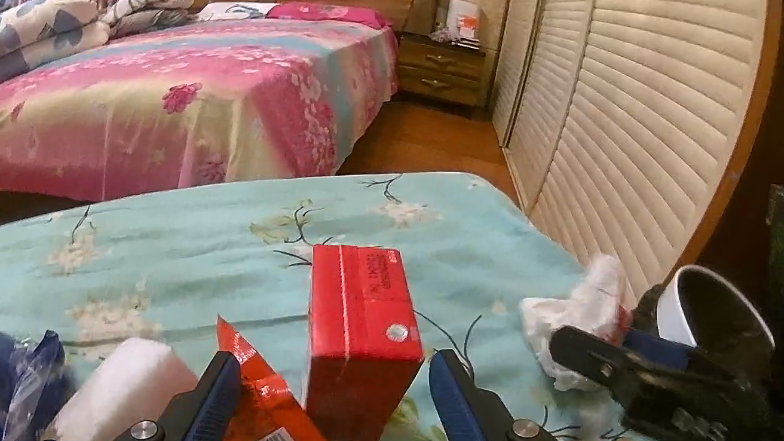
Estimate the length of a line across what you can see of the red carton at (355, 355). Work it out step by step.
True span ≈ 3.1 cm
Edges: (309, 353), (423, 358)
Span in pixels = √((423 − 309)² + (358 − 353)²) = 114 px
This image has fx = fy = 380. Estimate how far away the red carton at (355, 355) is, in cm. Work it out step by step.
Distance from the camera = focal length × true span ÷ span in pixels = 380 × 3.1 ÷ 114 = 10.3 cm
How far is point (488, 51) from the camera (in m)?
1.820
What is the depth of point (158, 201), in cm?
29.2
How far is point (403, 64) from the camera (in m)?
1.827
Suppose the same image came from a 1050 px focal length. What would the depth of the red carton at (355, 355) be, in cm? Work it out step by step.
Distance from the camera = focal length × true span ÷ span in pixels = 1050 × 3.1 ÷ 114 = 28.6 cm
